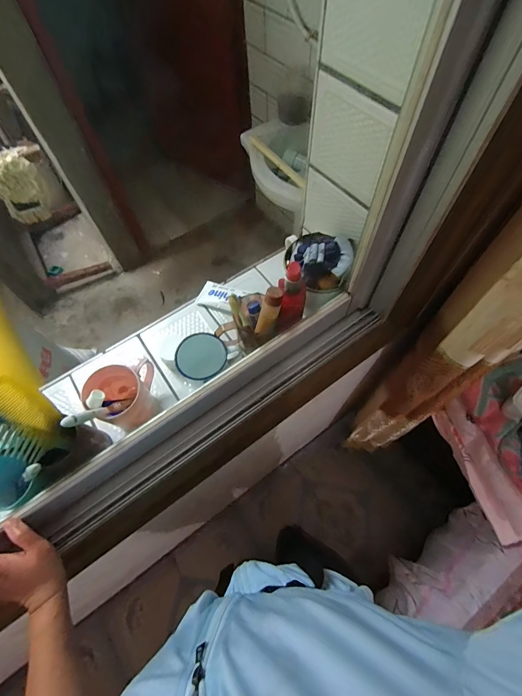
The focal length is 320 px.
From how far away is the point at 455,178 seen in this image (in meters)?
0.366

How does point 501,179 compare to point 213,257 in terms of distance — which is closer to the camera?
point 501,179

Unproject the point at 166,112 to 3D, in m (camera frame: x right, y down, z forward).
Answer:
(-0.530, -1.315, 1.809)

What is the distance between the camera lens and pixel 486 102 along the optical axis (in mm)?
304

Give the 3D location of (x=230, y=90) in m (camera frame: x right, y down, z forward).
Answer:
(-0.172, -1.455, 1.831)

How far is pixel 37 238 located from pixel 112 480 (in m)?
2.294

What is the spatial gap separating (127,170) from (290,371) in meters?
1.832

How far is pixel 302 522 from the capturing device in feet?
4.473

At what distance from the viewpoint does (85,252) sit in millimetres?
2186

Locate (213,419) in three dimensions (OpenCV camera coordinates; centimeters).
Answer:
(-7.9, 12.0, 54.7)

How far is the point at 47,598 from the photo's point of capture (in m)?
0.406

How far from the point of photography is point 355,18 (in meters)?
0.491

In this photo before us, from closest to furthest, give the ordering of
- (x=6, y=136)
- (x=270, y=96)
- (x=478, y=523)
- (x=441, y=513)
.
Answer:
1. (x=478, y=523)
2. (x=441, y=513)
3. (x=270, y=96)
4. (x=6, y=136)

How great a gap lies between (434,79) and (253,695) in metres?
0.495

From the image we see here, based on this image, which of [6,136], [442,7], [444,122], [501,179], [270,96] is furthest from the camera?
[6,136]

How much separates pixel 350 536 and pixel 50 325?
1.826m

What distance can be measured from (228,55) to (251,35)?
41.2cm

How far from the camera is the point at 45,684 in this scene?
0.364 metres

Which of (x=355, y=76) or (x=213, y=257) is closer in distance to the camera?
(x=355, y=76)

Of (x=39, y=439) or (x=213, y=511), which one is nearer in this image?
(x=39, y=439)

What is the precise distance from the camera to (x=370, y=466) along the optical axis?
1.379m

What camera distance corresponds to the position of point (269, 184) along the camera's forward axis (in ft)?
4.080

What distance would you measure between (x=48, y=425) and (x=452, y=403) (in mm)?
1002
